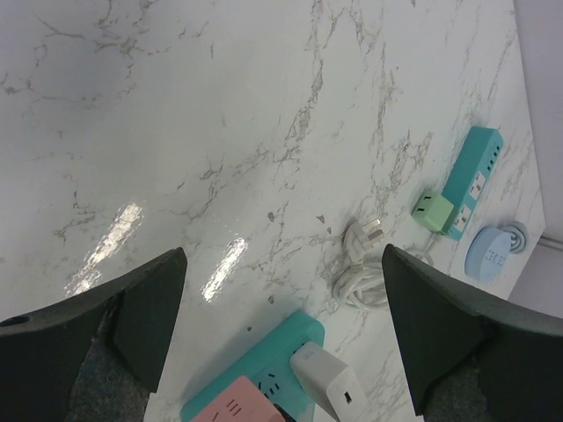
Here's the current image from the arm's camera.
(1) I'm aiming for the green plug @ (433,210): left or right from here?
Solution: right
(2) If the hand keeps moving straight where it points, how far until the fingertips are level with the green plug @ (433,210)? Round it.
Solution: 19 cm
